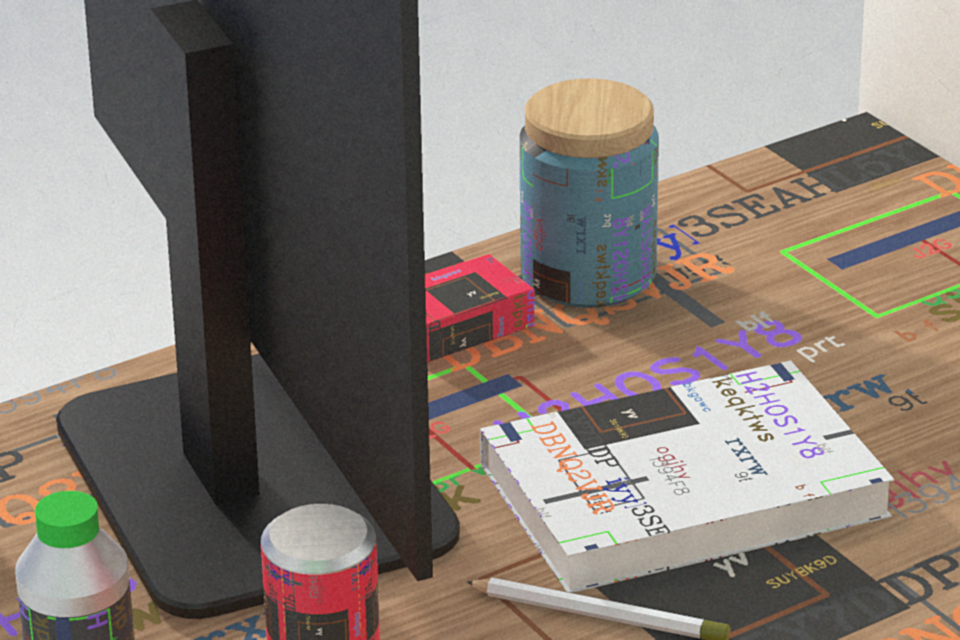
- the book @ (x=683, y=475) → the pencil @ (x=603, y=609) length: 0.11 metres.
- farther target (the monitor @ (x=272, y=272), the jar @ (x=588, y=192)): The jar.
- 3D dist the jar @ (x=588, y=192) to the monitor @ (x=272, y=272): 0.30 metres.
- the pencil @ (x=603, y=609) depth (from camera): 1.62 metres.
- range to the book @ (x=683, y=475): 1.69 metres.
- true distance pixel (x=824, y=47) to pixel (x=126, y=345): 1.08 metres.
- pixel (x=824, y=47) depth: 4.04 metres.
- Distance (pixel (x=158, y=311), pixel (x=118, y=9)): 1.76 metres.
